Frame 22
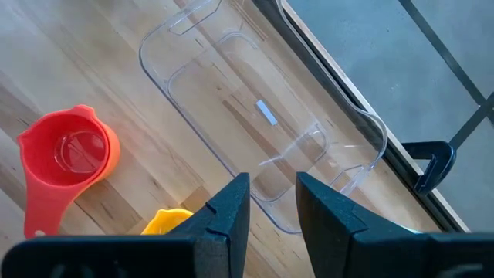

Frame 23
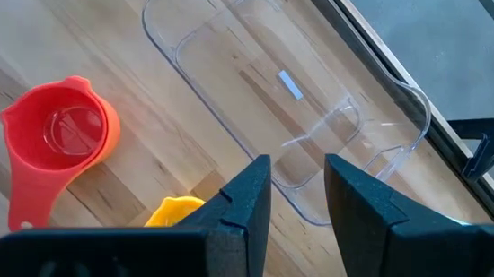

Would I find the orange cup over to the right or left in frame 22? left
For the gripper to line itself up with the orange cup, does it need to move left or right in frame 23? left
